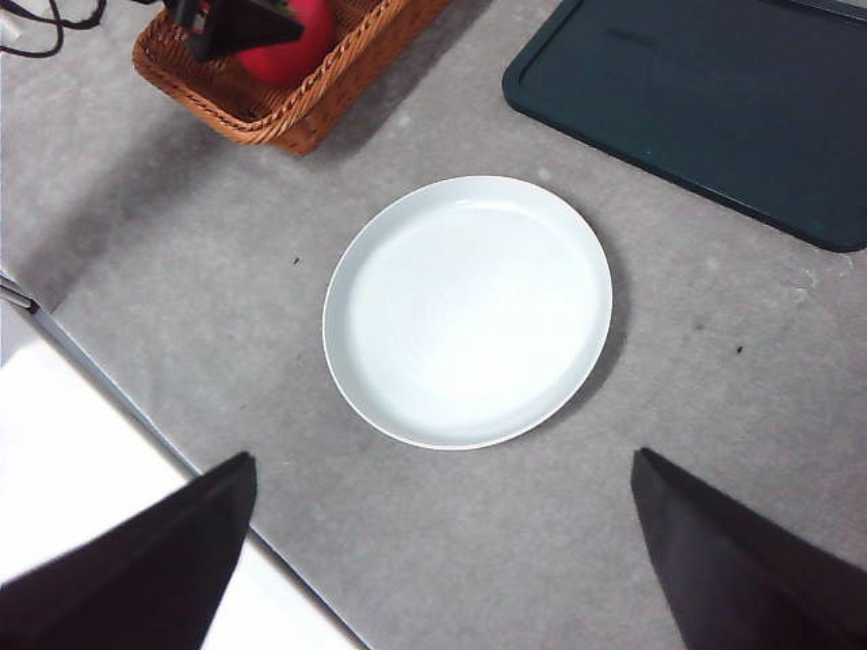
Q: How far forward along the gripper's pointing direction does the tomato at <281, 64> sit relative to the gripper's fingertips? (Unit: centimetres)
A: 40.8 cm
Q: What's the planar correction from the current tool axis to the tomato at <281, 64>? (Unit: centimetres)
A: 12.5 cm left; 8.7 cm up
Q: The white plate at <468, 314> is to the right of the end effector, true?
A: yes
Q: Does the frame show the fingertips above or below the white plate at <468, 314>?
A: below
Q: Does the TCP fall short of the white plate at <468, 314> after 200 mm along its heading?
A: yes
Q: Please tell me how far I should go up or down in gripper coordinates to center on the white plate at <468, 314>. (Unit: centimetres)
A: 6.5 cm down
